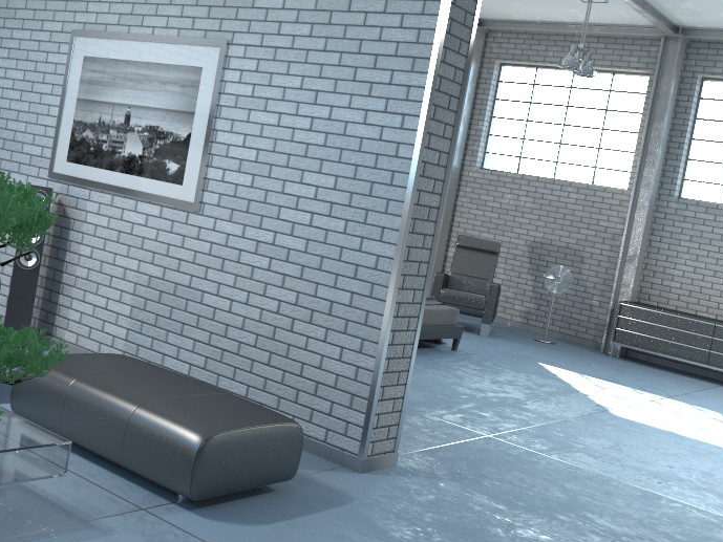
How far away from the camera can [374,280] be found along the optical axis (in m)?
4.69

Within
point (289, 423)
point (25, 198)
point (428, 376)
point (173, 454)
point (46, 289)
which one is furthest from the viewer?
point (428, 376)

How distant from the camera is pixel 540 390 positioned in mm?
7931

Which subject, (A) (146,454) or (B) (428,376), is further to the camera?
(B) (428,376)

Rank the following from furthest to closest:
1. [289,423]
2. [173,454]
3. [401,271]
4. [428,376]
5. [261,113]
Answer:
[428,376] → [261,113] → [401,271] → [289,423] → [173,454]

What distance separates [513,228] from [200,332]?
7611mm

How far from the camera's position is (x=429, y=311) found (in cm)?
882

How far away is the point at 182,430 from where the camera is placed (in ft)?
12.4

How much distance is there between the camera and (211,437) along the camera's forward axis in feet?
12.3

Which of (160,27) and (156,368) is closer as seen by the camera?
(156,368)

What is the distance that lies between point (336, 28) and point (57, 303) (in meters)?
2.75

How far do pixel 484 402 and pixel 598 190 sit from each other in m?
5.48

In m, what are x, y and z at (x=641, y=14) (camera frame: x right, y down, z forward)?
(3.09, -2.84, 10.12)

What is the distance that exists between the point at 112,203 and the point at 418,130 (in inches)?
91.6

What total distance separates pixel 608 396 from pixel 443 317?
5.69ft

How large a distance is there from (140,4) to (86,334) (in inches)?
84.0

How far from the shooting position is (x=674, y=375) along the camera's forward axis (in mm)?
10355

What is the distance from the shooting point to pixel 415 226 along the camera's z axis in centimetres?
466

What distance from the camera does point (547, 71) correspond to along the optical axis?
12376mm

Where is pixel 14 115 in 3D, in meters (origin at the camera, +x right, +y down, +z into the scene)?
(-2.46, -1.10, 6.64)

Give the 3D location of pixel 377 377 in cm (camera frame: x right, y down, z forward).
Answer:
(8, 53, 465)

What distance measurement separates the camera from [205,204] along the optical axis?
544 cm

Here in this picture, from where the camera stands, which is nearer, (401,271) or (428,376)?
(401,271)
